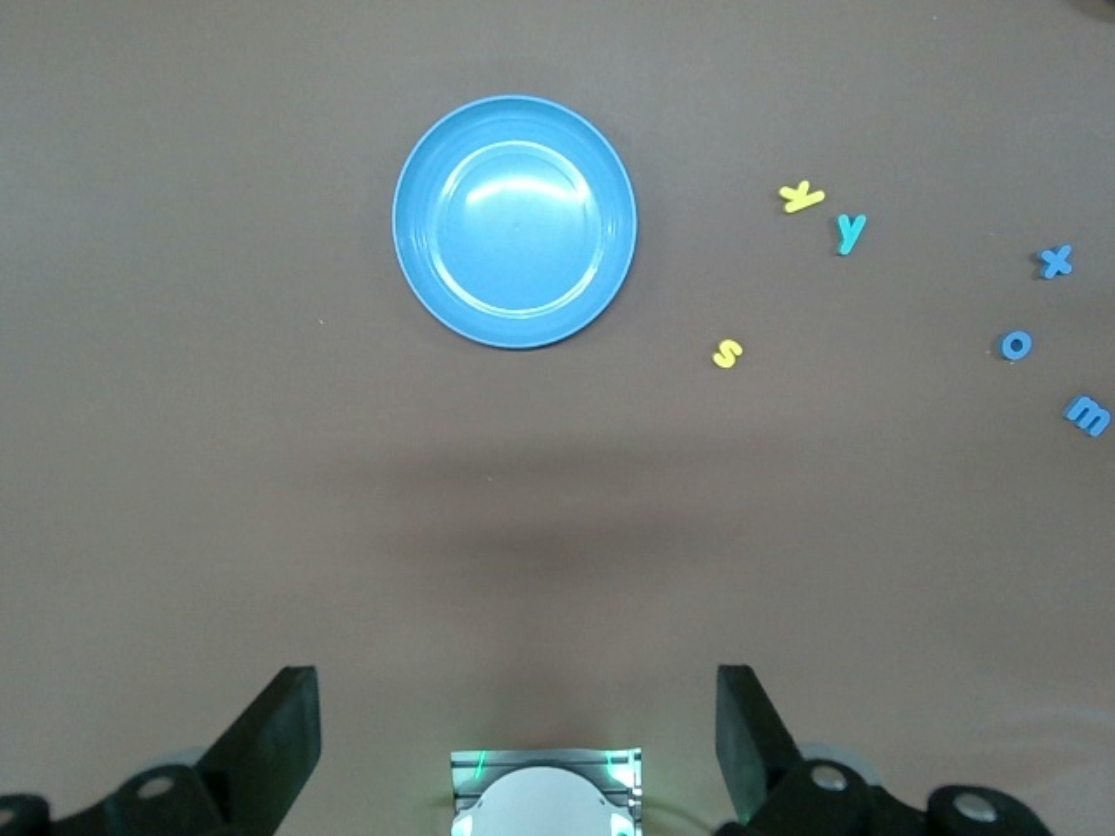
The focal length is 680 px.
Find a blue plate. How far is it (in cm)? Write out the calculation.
Location: (516, 222)
Opposite edges: (459, 110), (570, 333)
Apparent size = √((570 - 459)² + (333 - 110)²) = 249 px
True size ≈ 19.6 cm
Depth = focal length · true size / apparent size = 680 · 19.6 / 249 = 53.5 cm
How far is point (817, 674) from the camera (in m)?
0.661
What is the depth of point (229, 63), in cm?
53.7
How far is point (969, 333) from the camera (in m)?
0.586
